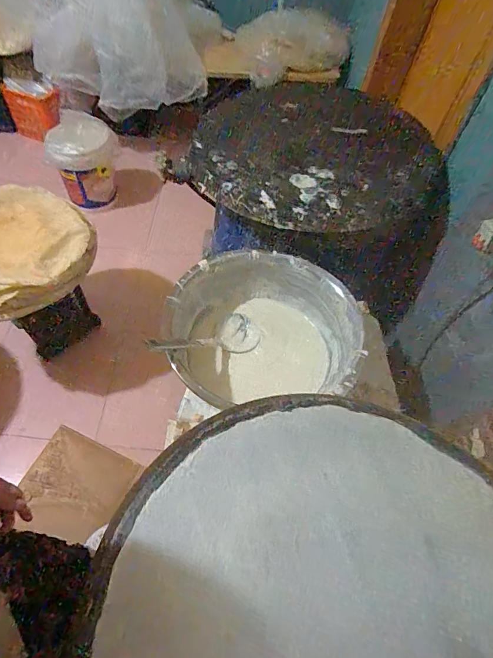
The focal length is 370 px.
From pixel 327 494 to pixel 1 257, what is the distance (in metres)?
1.096

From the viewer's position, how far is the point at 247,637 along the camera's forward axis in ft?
1.213

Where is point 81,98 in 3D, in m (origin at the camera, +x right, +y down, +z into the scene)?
(-0.830, -1.152, 1.801)

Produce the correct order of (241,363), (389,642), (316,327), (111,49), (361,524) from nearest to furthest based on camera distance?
1. (389,642)
2. (361,524)
3. (316,327)
4. (241,363)
5. (111,49)

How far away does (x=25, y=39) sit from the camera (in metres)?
1.656

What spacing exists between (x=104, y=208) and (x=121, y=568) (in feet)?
6.098

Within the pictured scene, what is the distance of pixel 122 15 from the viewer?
4.951 ft

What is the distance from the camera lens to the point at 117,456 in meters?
1.251

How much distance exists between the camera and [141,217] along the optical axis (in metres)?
1.941

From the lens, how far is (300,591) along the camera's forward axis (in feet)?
1.279

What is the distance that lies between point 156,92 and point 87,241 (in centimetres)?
96.6

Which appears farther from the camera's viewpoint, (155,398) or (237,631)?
(155,398)

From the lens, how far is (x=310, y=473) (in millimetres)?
460

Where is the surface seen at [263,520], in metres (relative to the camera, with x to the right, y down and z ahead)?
(0.018, 0.222, 0.426)

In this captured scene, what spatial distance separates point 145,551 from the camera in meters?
0.396

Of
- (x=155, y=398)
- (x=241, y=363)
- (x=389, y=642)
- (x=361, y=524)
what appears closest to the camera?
(x=389, y=642)

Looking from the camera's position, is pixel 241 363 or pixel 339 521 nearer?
pixel 339 521

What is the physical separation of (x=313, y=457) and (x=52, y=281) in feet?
2.936

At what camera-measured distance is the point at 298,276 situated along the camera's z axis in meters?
0.900

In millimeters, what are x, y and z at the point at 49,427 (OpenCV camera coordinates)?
(-741, 367, 1295)

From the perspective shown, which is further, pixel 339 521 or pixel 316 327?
pixel 316 327

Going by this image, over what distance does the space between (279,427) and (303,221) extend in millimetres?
530

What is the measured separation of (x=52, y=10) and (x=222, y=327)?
180.8cm
